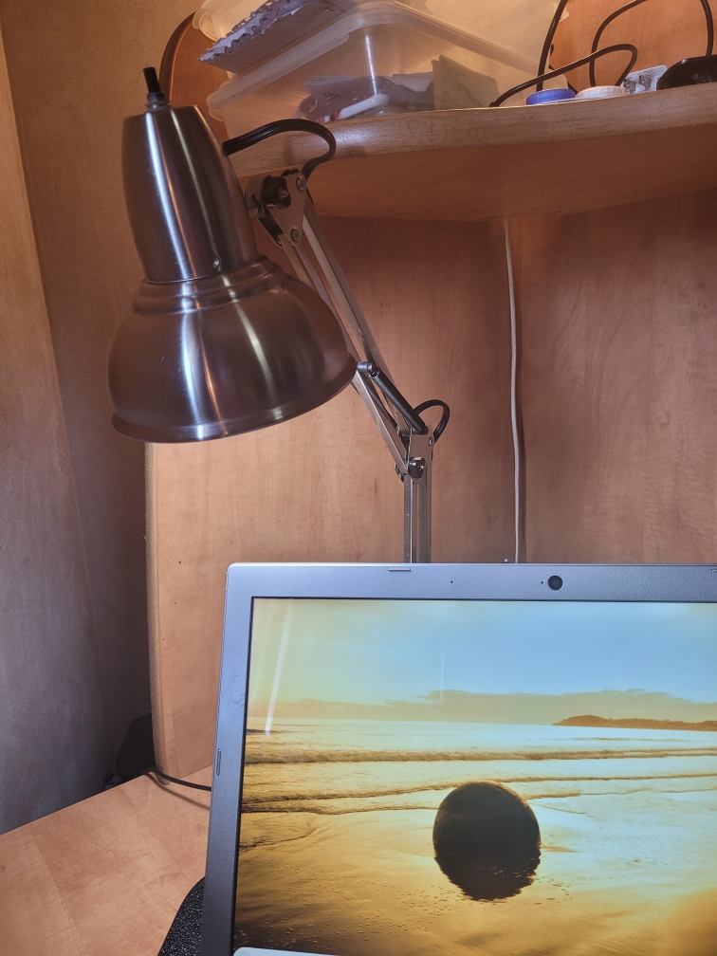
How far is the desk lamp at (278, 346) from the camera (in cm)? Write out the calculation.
Edge pixels: (146, 69), (426, 562)
Physical span: about 32.4 cm
Span in the image = sqrt((426 - 146)^2 + (562 - 69)^2) = 567 px
Focal length: about 700 px
Depth = focal length * physical span / span in the image = 700 * 32.4 / 567 = 40.0 cm
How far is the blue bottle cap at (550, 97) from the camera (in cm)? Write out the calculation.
Edge pixels: (525, 99), (575, 94)
Physical span: about 4.5 cm
Span in the image = sqrt((575 - 525)^2 + (99 - 94)^2) = 50 px
Depth = focal length * physical span / span in the image = 700 * 4.5 / 50 = 63.0 cm
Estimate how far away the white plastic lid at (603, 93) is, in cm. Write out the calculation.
Edge pixels: (575, 95), (625, 90)
Physical span: about 4.3 cm
Span in the image = sqrt((625 - 575)^2 + (95 - 90)^2) = 50 px
Depth = focal length * physical span / span in the image = 700 * 4.3 / 50 = 60.2 cm
